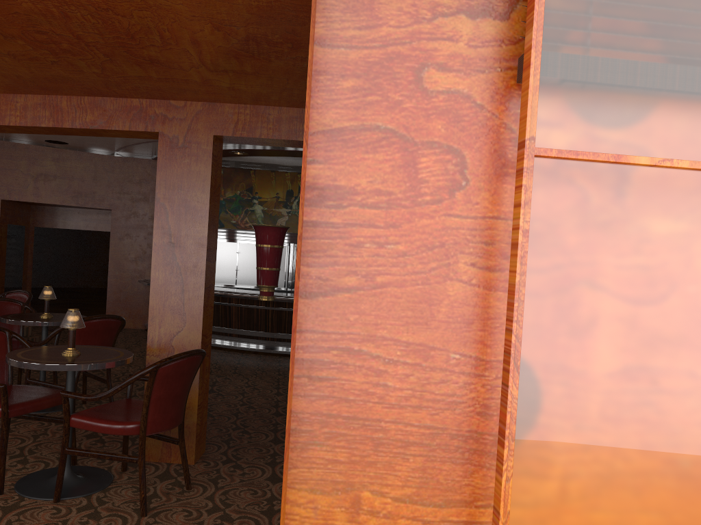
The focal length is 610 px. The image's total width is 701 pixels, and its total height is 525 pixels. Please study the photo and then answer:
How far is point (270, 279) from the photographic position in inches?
238

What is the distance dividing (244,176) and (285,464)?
1234 cm

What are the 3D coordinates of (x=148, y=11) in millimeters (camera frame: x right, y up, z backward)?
(-783, 1004, -2351)

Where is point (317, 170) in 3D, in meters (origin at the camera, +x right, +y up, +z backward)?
(-0.07, 0.21, -1.29)

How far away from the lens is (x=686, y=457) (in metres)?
1.27

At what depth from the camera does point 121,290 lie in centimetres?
1263

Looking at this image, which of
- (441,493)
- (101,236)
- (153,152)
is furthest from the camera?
(101,236)

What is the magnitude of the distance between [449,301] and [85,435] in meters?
3.73

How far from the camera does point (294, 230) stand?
1326 centimetres

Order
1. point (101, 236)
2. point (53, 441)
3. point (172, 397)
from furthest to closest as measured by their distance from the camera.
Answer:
1. point (101, 236)
2. point (53, 441)
3. point (172, 397)

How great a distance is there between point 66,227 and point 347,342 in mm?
13121

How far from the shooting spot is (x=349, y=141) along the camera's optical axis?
51.0 inches

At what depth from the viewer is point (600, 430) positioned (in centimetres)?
125

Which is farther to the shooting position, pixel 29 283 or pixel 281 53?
pixel 29 283

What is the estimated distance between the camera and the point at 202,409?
3913 millimetres

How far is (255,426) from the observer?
4686 mm

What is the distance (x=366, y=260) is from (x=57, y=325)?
4.08 meters

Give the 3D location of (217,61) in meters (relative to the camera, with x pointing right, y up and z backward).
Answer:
(-0.64, 1.01, -2.91)

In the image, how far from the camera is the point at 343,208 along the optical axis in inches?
51.1

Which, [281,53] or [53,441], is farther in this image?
[53,441]

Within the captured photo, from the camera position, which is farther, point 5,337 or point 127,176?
point 127,176

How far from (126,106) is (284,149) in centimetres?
684

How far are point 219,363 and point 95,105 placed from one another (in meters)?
6.14
